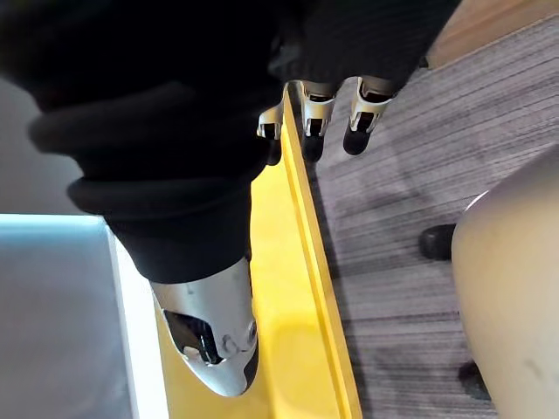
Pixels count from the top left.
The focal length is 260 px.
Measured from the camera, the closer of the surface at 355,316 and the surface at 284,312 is the surface at 284,312.
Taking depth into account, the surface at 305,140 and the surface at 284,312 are 398 mm apart.
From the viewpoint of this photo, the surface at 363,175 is 648 mm away.
